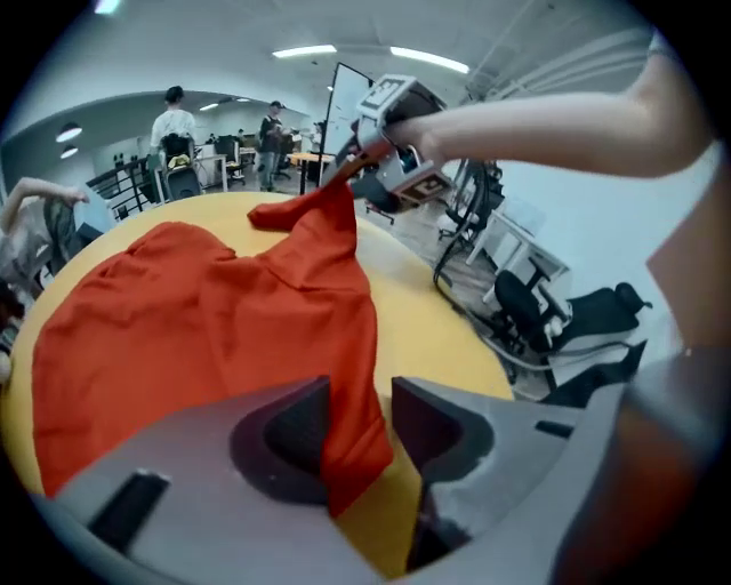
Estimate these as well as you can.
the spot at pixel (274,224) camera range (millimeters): 266
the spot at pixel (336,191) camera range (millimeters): 232
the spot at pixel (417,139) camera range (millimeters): 139
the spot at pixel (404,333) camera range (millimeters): 163
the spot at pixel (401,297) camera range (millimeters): 200
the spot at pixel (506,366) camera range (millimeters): 1011
